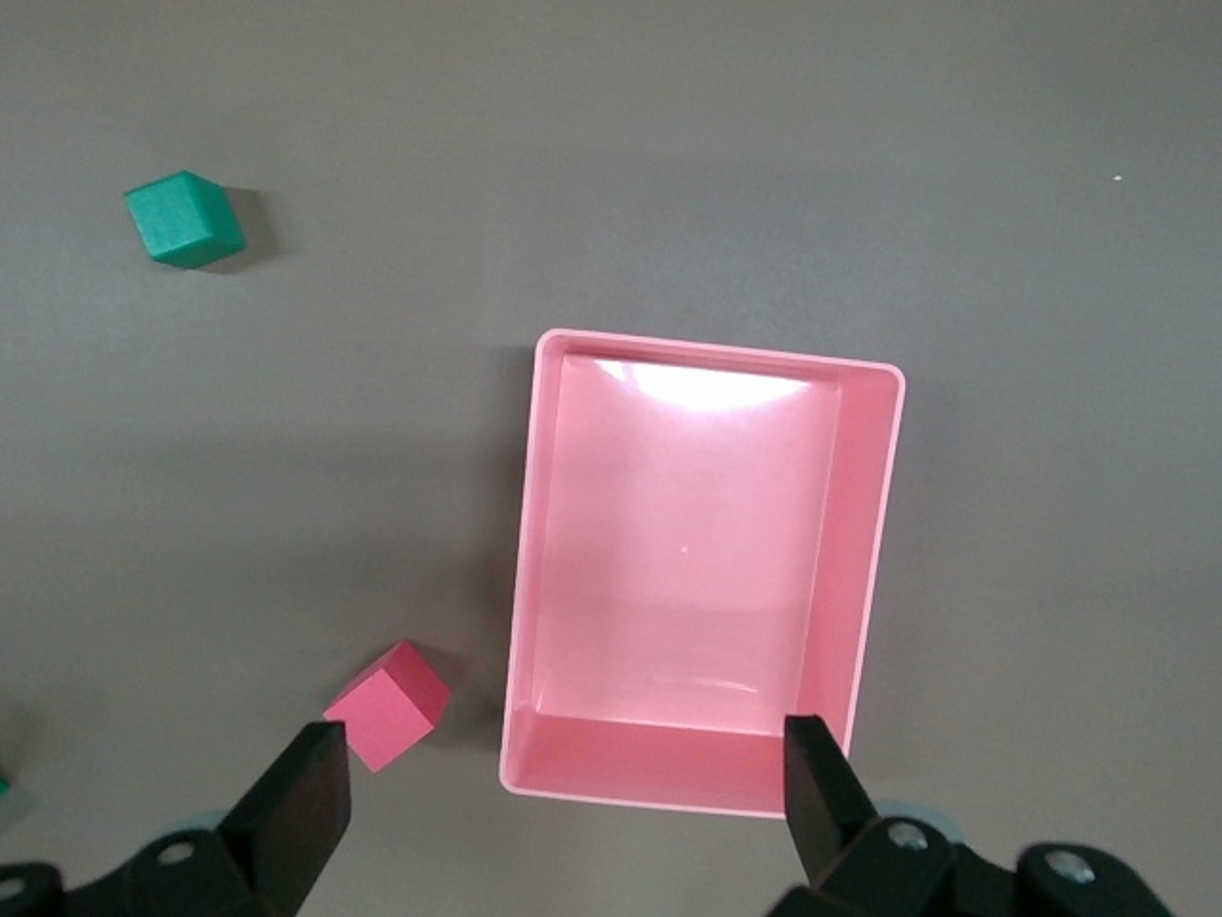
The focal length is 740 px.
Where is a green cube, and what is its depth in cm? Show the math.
Position in the image: (184, 218)
Endpoints: (168, 177), (203, 264)
Apparent span = √((203 − 168)² + (264 − 177)²) = 94 px
Real span ≈ 6.3 cm
Depth = focal length × real span ÷ apparent span = 740 × 6.3 ÷ 94 = 49.6 cm
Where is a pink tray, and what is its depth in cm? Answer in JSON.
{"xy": [707, 497], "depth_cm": 58.5}
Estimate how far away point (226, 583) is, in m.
0.596
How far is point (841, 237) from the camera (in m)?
0.561
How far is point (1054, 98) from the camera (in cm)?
54.8
